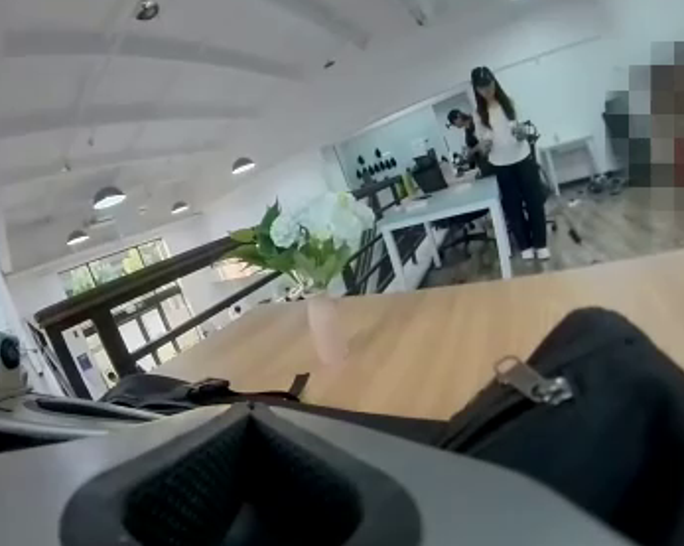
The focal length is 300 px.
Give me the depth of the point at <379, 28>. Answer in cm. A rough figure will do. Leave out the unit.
443
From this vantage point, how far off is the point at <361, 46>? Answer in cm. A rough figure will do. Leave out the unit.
482
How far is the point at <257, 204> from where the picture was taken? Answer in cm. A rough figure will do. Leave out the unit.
580
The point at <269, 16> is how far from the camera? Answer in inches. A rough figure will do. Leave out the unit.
123
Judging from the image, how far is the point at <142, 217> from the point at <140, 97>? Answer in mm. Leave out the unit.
2479
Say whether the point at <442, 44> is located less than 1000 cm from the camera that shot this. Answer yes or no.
yes
